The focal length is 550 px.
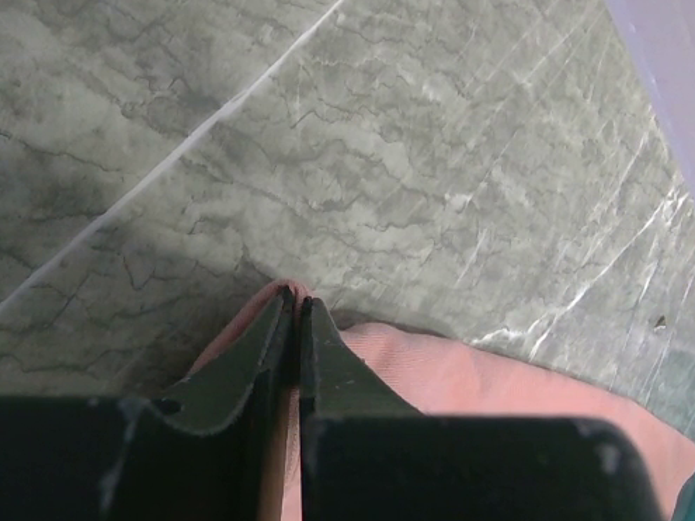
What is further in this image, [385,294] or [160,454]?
[385,294]

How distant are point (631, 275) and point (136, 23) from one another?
0.348 m

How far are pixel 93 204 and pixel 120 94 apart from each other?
0.026 meters

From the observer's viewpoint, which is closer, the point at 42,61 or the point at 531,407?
the point at 42,61

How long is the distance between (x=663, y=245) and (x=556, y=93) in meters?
0.208

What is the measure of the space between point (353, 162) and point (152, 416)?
0.483 ft

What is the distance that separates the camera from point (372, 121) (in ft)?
0.582

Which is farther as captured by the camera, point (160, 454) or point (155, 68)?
point (155, 68)

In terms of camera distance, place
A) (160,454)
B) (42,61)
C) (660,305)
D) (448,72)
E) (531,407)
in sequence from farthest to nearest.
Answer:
(660,305)
(531,407)
(448,72)
(42,61)
(160,454)

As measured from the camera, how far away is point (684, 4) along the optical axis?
0.247m

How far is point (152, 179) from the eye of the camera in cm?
13.3

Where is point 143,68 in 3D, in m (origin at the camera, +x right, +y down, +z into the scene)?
(-0.048, -0.045, 0.124)

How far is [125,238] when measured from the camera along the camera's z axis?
133 millimetres

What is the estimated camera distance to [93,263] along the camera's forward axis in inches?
5.08

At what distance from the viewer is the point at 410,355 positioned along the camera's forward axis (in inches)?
8.54

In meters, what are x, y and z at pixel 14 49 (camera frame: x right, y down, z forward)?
(-0.068, -0.043, 0.106)

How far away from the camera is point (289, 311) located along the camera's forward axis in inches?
5.10

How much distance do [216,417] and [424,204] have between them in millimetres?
149

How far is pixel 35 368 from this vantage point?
0.127 metres

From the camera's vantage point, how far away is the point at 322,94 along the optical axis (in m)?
0.161

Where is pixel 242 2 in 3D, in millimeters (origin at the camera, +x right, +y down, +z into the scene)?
(-27, -66, 136)

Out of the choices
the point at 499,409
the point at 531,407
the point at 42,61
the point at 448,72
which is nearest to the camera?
the point at 42,61

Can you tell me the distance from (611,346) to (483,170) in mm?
219
